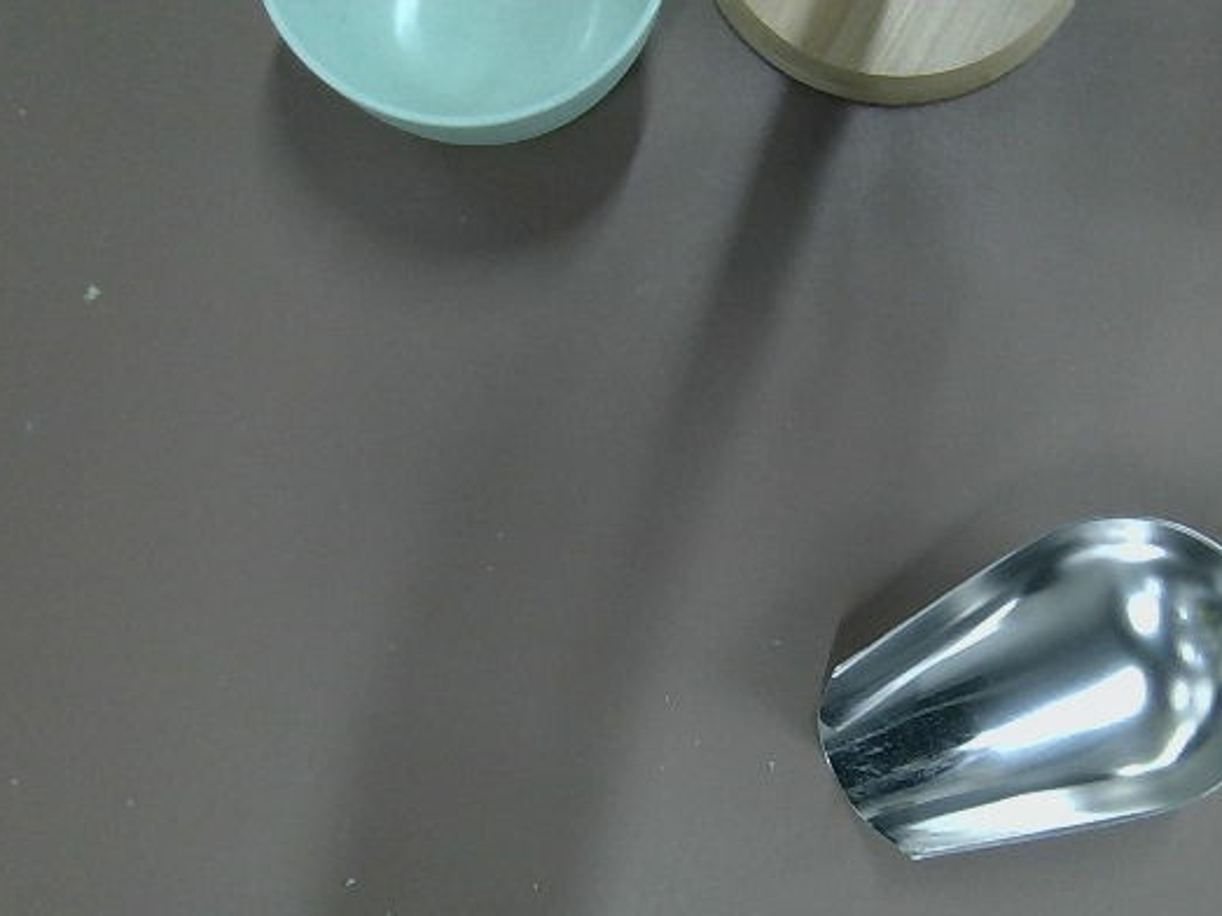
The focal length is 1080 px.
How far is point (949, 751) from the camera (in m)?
0.367
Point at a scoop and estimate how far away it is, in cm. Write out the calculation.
Location: (1059, 690)
Edge pixels: (1123, 518), (1181, 804)
Size in pixels = √((1181 - 1123)² + (804 - 518)²) = 292 px
Real size ≈ 9.8 cm
Distance = focal length × real size / size in pixels = 1080 × 9.8 / 292 = 36.2 cm
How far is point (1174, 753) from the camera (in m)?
0.359
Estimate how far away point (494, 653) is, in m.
0.382
